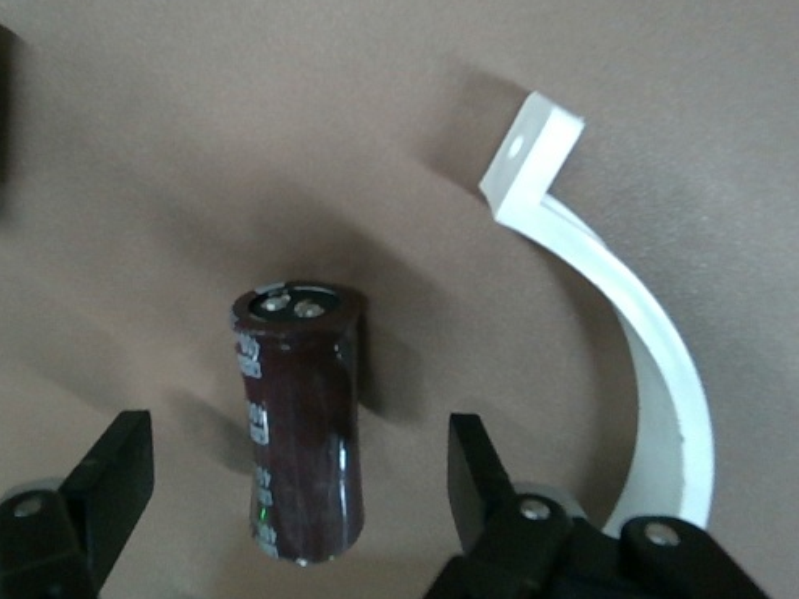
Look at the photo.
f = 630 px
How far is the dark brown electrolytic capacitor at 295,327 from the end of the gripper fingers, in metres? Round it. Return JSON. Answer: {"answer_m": 0.05}
